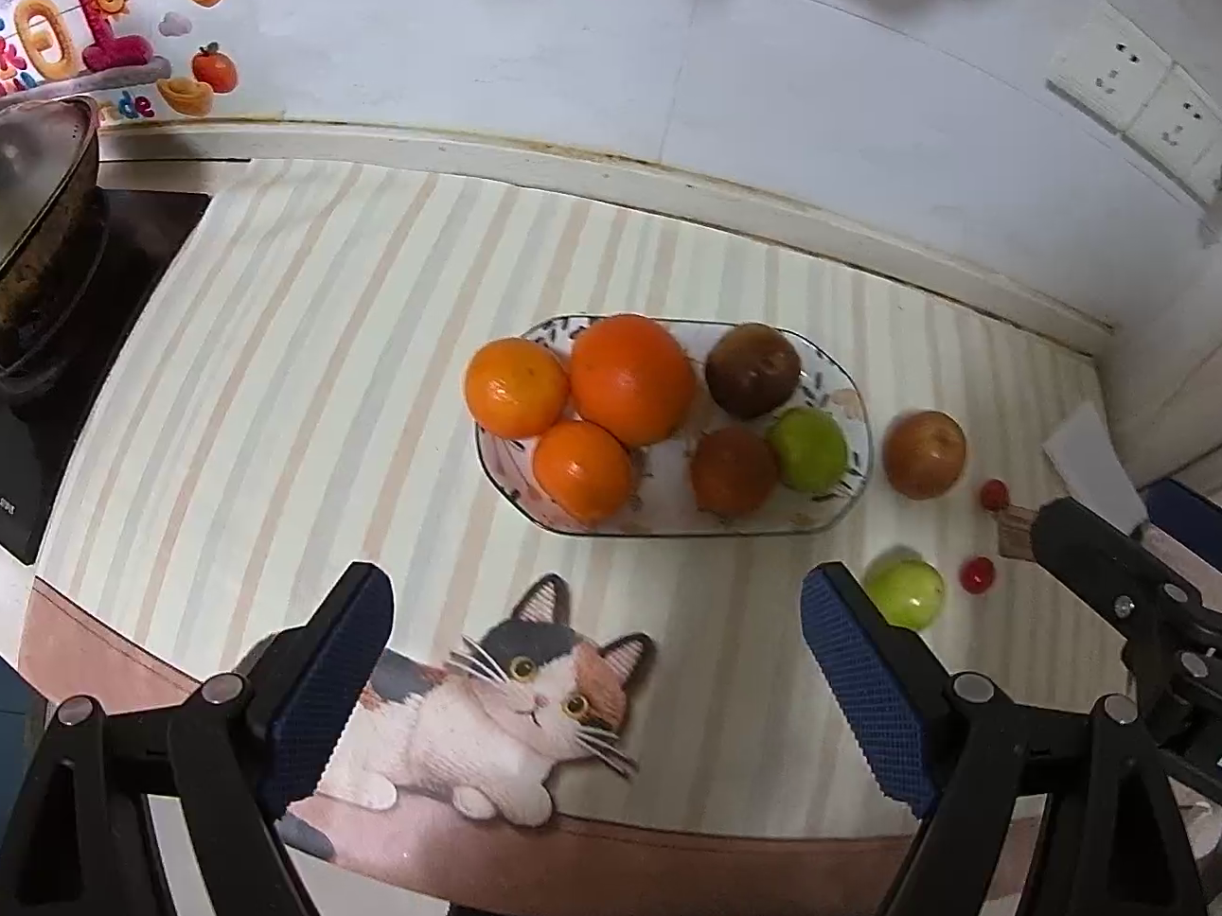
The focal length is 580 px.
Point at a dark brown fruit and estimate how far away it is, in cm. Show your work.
Location: (755, 364)
Opposite edges: (718, 405), (785, 338)
Span in the image = sqrt((785 - 718)^2 + (405 - 338)^2) = 95 px
Actual span: about 6.4 cm
Distance from the camera = focal length * actual span / span in the image = 580 * 6.4 / 95 = 39.1 cm
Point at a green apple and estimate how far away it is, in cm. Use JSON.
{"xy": [908, 590], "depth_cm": 32.0}
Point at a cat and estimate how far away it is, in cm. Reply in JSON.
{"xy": [534, 697], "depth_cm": 32.4}
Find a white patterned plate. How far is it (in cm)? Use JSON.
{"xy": [661, 509], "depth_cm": 37.3}
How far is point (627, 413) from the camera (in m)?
0.341
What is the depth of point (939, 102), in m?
0.337
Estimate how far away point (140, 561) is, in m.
0.325
